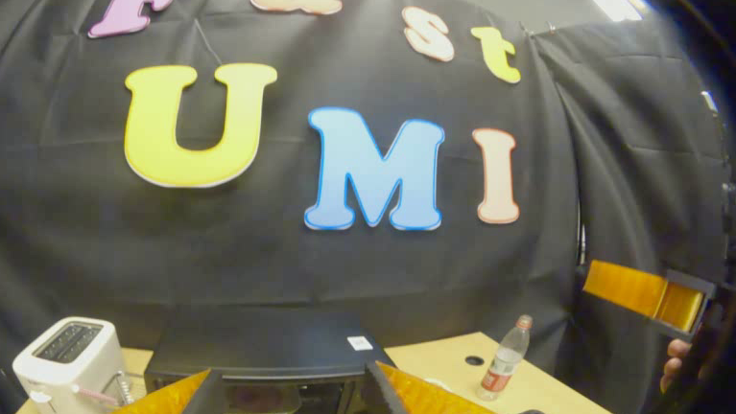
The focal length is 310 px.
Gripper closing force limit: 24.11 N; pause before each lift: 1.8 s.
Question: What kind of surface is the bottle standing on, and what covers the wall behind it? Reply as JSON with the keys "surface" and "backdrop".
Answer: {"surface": "light wooden table", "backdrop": "black cloth"}

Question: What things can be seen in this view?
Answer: There are colourful letters on a dark curtain, a white toaster, a black box-shaped appliance, a clear bottle with a red and white label, a light wooden table, orange gripper fingers and part of a person's hand.

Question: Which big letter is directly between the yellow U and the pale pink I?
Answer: The blue letter M is between the yellow U and the pale pink I.

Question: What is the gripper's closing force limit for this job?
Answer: 24.11 N

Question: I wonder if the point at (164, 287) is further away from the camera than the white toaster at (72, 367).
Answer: yes

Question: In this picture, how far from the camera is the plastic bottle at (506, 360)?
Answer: The depth is 48.5 centimetres.

